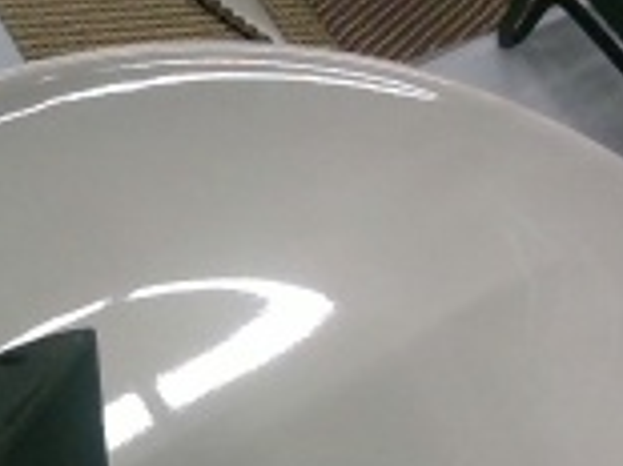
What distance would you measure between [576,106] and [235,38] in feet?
0.233

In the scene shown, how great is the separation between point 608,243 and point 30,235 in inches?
3.68

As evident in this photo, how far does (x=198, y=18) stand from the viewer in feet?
0.577

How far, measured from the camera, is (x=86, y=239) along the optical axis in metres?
0.138

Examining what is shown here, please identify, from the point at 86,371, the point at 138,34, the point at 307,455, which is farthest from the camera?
the point at 138,34

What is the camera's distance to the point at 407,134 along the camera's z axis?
0.484ft

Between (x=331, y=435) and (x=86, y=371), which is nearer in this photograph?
(x=86, y=371)

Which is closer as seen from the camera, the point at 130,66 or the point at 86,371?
the point at 86,371

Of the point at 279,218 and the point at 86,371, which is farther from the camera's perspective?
the point at 279,218

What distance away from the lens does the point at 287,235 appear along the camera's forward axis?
0.145 m

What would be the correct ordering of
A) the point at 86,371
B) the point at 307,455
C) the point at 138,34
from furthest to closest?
the point at 138,34 > the point at 307,455 > the point at 86,371

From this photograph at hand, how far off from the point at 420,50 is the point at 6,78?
0.084 m

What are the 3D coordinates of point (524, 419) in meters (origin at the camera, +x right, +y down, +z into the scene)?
(0.035, 0.031, 0.140)

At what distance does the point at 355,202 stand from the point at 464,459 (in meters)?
0.046

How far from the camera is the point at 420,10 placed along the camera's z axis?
0.187m

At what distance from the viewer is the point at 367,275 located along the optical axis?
146 millimetres

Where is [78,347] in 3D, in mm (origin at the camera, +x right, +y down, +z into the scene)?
(-25, 12, 93)

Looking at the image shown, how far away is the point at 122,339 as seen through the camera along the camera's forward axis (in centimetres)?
13.7

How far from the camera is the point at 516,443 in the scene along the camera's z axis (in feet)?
0.456

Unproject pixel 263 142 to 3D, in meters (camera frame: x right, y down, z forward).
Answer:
(-0.008, -0.014, 0.145)

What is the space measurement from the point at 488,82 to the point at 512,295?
5.4cm

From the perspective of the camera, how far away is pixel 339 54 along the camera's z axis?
0.146 meters
